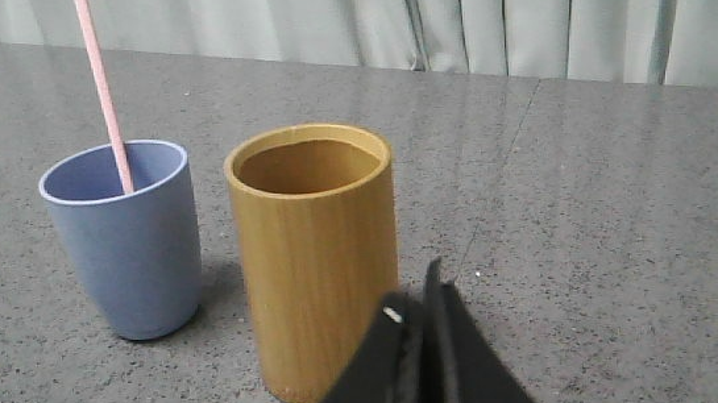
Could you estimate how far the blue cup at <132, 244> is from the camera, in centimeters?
Somewhere near 35.3 cm.
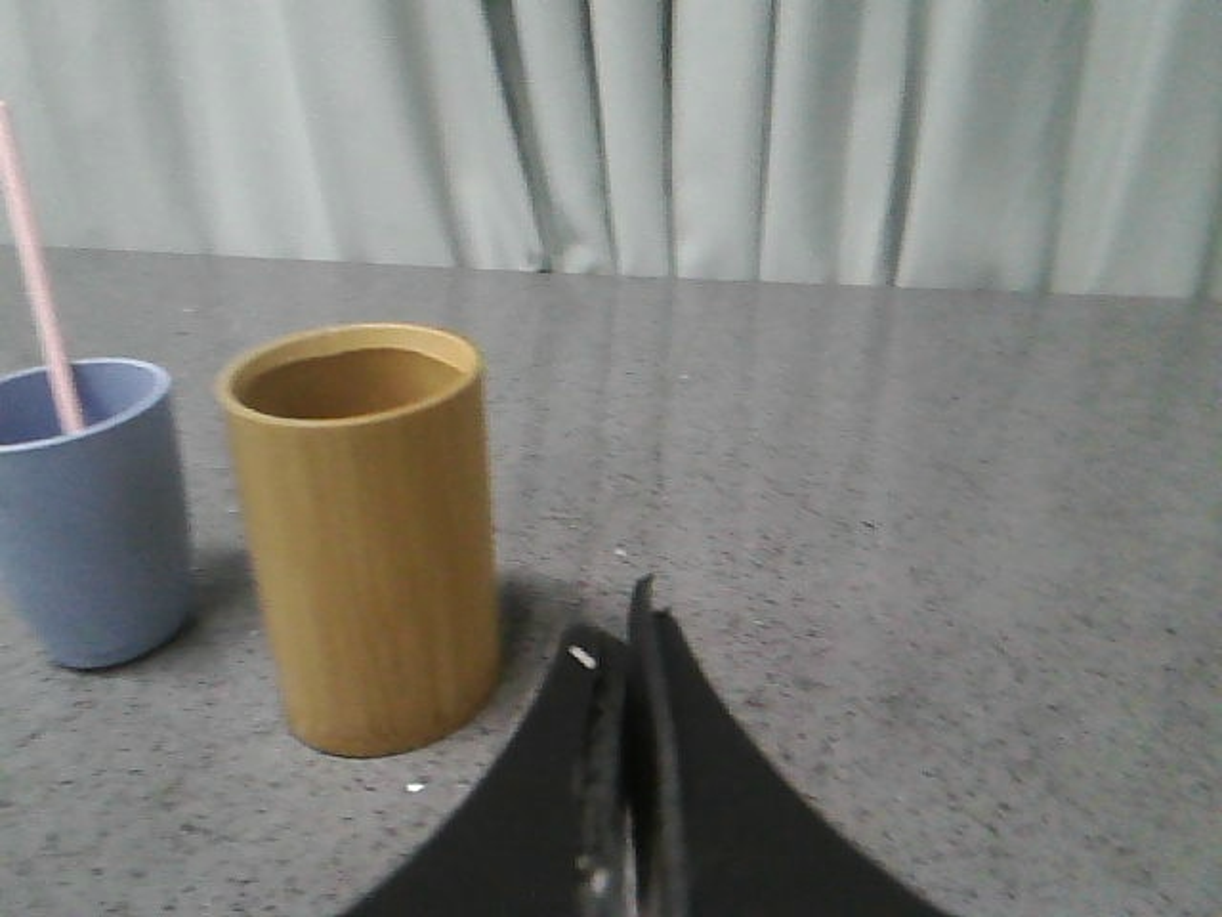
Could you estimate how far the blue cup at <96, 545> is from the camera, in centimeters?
Somewhere near 33.9 cm.
